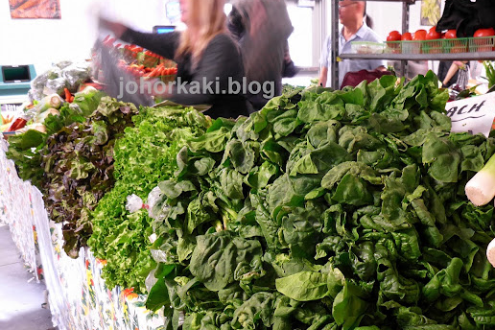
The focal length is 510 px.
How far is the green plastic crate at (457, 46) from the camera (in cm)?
371.5
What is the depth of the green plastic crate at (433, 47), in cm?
390.2
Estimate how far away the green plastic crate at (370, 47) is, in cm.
455.5
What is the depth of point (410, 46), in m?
4.125
